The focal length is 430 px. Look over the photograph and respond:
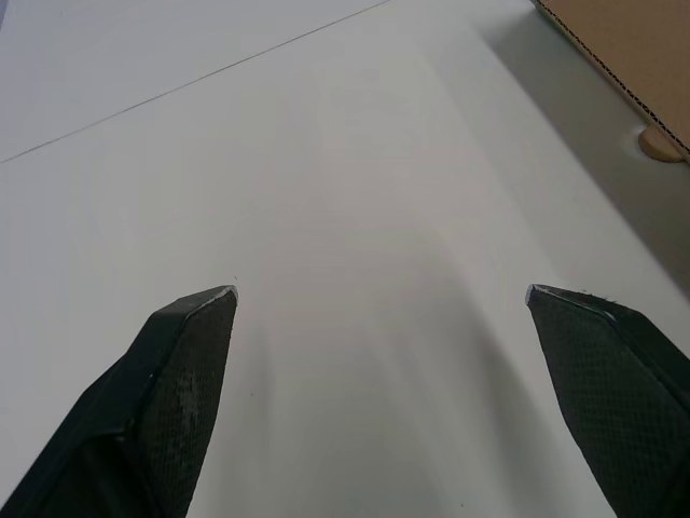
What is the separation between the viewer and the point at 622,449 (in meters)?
0.067

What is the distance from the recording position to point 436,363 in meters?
0.139

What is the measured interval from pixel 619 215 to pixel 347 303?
10.4 centimetres

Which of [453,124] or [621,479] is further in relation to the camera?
[453,124]

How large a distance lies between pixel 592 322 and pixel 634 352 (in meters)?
0.011

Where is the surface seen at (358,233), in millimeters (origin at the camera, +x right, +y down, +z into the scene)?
(5, -11, 173)

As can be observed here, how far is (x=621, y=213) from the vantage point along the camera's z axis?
0.500 ft

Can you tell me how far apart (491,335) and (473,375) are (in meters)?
0.015

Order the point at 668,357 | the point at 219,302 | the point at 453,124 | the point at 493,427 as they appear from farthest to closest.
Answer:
the point at 453,124 → the point at 493,427 → the point at 219,302 → the point at 668,357

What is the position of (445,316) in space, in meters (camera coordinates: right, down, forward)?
(0.034, 0.020, 0.146)

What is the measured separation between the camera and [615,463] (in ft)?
0.225

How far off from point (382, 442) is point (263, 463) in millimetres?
38

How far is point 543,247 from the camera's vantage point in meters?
0.152

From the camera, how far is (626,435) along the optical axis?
6.6 centimetres

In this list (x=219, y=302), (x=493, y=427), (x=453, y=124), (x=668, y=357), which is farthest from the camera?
(x=453, y=124)

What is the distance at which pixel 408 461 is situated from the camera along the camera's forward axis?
0.415 ft

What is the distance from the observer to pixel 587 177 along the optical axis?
16.3 cm

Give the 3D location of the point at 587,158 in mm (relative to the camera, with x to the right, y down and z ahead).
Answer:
(96, -41, 167)

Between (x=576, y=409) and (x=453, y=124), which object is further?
(x=453, y=124)

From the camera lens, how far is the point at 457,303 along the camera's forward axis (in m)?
0.147

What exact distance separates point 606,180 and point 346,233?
0.102 metres

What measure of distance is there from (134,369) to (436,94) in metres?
0.190

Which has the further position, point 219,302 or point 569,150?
point 569,150
